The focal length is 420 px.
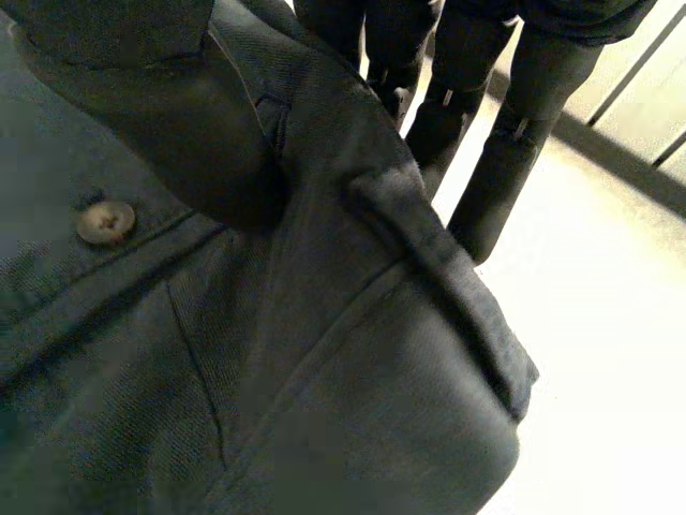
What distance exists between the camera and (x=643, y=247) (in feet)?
3.17

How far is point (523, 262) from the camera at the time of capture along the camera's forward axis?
0.89 m

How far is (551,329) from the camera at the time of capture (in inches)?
31.01

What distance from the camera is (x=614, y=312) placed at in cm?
83.3

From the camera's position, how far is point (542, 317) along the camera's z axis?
805 mm
